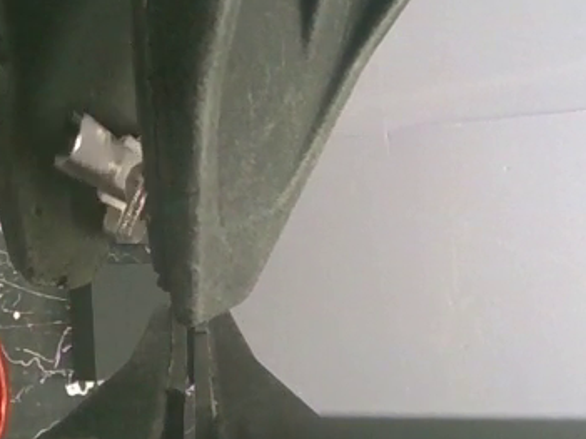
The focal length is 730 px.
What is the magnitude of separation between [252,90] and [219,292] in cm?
2.5

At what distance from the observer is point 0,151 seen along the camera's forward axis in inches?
3.79

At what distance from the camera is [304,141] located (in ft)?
0.318

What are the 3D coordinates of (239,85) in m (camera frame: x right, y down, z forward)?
(-0.006, -0.015, 0.082)

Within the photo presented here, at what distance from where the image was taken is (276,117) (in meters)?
0.089

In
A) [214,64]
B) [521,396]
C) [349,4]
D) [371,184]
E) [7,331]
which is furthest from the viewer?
[371,184]

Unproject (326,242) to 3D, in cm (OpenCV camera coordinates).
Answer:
(3.0, 2.4, 74.0)

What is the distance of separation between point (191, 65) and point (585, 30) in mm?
660

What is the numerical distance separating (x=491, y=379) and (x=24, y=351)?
41.0 centimetres

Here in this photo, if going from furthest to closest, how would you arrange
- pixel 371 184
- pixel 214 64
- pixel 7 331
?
1. pixel 371 184
2. pixel 7 331
3. pixel 214 64

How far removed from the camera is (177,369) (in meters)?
0.101

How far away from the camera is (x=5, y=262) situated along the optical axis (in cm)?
54.6

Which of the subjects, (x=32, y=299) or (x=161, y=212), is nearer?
(x=161, y=212)

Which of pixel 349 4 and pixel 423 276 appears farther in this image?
pixel 423 276

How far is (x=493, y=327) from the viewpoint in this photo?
0.678 meters

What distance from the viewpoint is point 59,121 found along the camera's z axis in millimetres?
101

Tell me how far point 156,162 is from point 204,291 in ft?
0.057

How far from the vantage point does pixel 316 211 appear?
2.443 ft

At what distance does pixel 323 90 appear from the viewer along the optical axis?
0.098 metres

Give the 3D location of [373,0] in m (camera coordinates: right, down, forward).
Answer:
(0.011, -0.030, 0.103)

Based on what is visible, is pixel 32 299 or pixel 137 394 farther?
pixel 32 299

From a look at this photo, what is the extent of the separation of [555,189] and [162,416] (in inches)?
24.81

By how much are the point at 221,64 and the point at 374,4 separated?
3.4cm
